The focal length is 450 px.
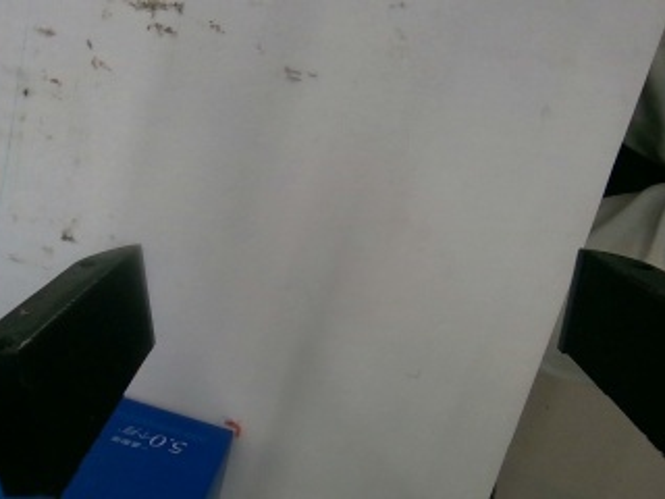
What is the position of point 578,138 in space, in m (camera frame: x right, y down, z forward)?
(0.119, -0.054, 0.224)

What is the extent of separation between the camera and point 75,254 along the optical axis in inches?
9.15

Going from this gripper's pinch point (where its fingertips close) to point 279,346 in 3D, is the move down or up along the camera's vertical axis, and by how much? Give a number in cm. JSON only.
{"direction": "down", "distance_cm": 4.4}

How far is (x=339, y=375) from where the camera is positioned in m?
0.240

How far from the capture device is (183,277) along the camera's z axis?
234mm

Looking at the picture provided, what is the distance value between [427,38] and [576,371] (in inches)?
12.23

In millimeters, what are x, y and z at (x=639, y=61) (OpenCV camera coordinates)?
(144, -89, 219)

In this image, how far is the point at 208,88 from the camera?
221 mm

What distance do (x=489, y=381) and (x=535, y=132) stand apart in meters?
0.129

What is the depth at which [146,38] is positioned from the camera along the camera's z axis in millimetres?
218

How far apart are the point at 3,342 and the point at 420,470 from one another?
0.775ft

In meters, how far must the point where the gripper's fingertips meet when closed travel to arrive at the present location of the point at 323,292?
0.122

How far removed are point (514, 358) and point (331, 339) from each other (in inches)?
3.77

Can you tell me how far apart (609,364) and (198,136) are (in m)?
0.199

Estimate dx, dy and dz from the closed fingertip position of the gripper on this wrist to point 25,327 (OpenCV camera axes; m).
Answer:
(-0.048, 0.004, -0.052)

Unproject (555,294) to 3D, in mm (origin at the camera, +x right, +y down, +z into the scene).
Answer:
(113, 23, 235)

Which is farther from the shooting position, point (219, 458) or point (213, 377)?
point (213, 377)

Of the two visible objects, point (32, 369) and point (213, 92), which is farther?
point (213, 92)

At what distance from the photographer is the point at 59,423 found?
65mm

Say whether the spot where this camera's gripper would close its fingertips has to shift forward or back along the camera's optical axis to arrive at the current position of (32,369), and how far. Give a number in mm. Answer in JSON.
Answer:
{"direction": "back", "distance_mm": 55}

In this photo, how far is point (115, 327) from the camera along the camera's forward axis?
8.0 cm

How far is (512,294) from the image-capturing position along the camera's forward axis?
23.5cm

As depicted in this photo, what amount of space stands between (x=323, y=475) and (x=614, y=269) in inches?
8.41

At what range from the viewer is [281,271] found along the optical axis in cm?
23.3

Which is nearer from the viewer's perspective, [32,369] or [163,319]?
[32,369]
